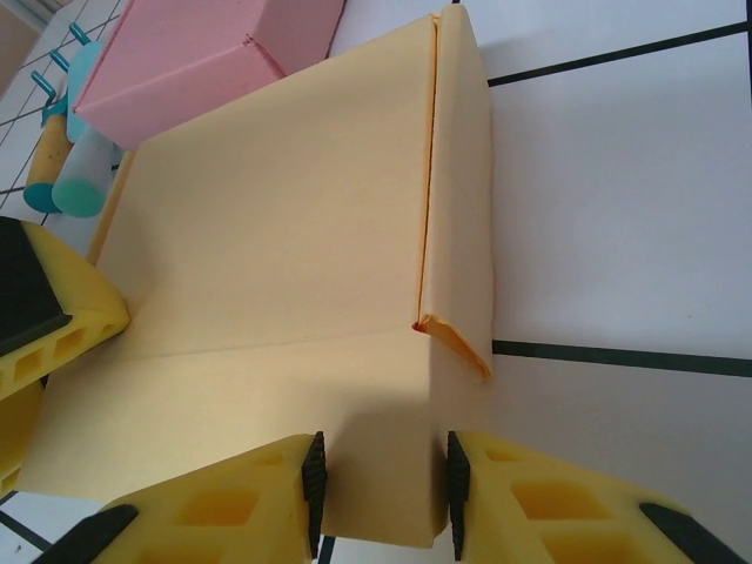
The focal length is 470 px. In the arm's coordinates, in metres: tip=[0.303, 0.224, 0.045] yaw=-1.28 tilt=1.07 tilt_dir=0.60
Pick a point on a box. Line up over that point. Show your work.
Box: at (270, 234)
Where the gripper would land: (385, 458)
Offset right in the image ≈ -0.033 m
Offset up in the image ≈ 0.064 m
Image right, in the arm's axes = (cos(yaw), sin(yaw)) = (cos(-1.28), sin(-1.28)) = (0.287, -0.958)
Image up, in the arm's axes = (-sin(yaw), cos(yaw)) = (0.958, 0.287)
Move = offset right × image right + offset up × image up = -0.033 × (0.287, -0.958) + 0.064 × (0.958, 0.287) = (0.052, 0.050) m
New position = tip + move = (0.303, 0.224) + (0.052, 0.050) = (0.355, 0.274) m
Length of the move = √(0.052² + 0.050²) = 0.072 m
Lined up before the move (within 0.02 m)? 0.072 ≥ 0.02, so no
